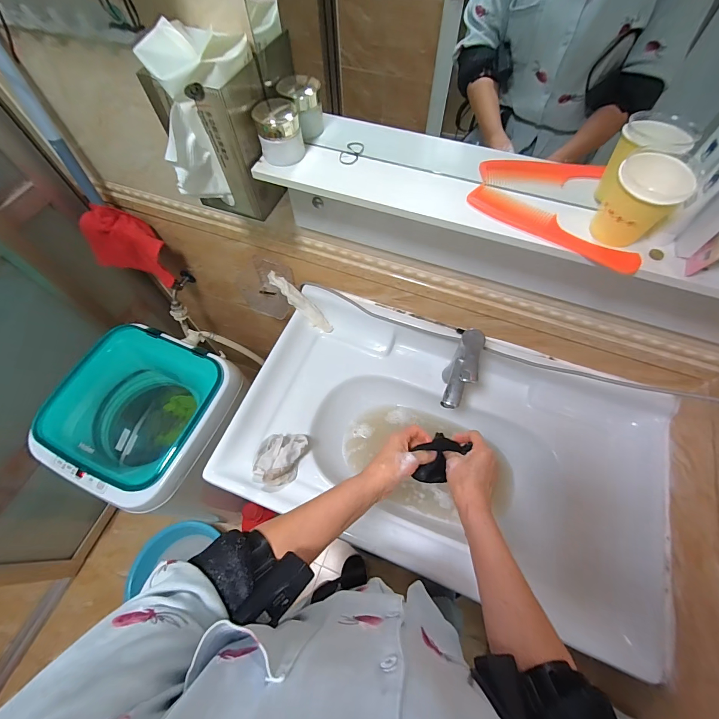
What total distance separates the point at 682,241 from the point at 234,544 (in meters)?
0.594

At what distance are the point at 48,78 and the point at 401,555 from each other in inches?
43.14

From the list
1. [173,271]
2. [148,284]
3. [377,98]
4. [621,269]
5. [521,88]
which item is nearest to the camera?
[621,269]

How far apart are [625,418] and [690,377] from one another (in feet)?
0.422

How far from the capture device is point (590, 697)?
0.292m

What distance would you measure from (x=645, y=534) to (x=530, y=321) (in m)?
0.427

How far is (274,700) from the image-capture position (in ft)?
0.670

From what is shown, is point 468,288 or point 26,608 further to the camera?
point 26,608

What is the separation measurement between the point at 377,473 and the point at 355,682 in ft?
0.706

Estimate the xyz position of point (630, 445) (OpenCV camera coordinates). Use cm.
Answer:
(53.7, 17.0, 68.2)

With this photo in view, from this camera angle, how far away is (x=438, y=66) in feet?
5.161

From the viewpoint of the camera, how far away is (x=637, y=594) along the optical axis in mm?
570

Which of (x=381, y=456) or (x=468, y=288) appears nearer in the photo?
(x=381, y=456)

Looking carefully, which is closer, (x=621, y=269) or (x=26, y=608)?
(x=621, y=269)

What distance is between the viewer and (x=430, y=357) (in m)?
0.814

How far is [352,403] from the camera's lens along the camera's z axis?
834mm

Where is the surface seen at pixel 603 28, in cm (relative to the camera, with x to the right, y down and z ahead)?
(48.5, -65.7, 68.3)

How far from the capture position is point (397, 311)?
0.793 meters

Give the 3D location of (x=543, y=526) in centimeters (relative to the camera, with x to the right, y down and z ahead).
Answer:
(36.8, 33.4, 68.9)

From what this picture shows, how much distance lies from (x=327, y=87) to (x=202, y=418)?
7.321ft

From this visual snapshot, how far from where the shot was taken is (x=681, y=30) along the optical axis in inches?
26.33

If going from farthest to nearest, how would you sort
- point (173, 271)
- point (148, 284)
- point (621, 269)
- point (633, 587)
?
point (148, 284)
point (173, 271)
point (633, 587)
point (621, 269)

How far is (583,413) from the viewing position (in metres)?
0.731
